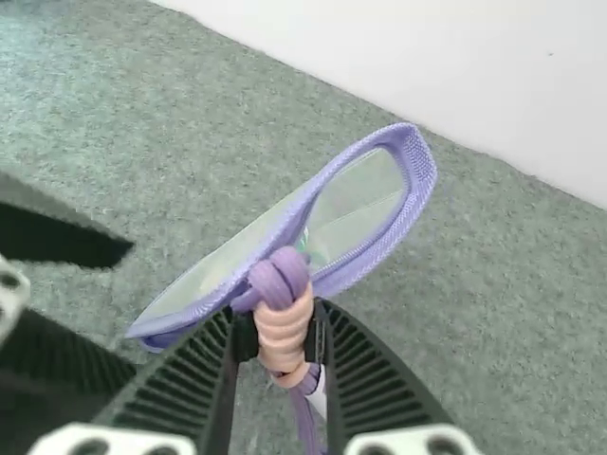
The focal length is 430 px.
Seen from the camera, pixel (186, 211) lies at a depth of 38 cm.
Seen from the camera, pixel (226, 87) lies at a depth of 48 cm.
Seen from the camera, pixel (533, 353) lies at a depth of 37 cm.
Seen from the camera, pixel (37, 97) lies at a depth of 41 cm.
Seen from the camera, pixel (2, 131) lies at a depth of 38 cm.
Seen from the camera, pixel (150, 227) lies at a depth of 36 cm.
